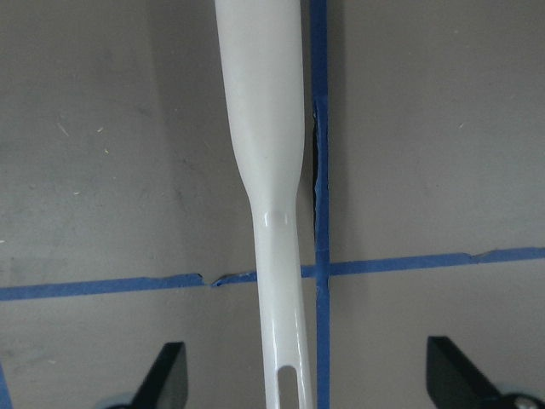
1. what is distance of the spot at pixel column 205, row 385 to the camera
Its depth is about 11.7in.
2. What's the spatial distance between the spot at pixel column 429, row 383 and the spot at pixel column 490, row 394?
Close to 1.5in.
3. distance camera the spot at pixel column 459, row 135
Approximately 10.1in.
